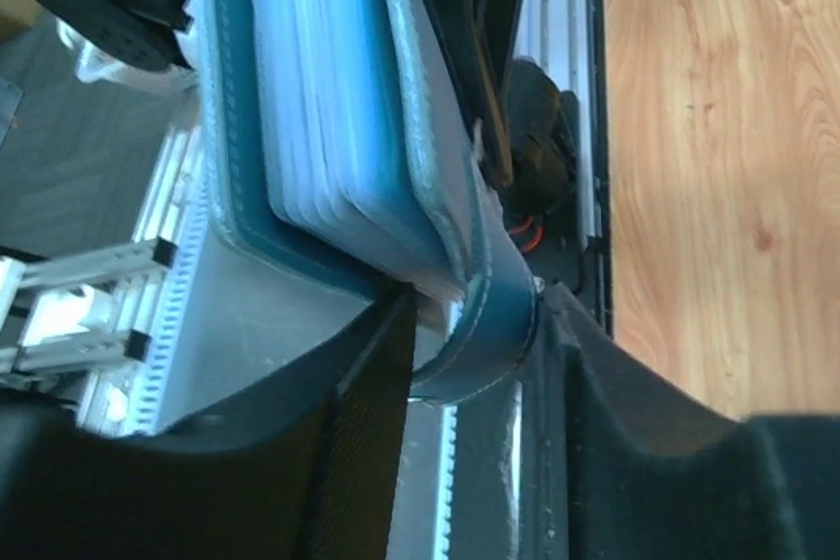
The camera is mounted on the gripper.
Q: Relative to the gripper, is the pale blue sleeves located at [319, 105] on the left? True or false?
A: True.
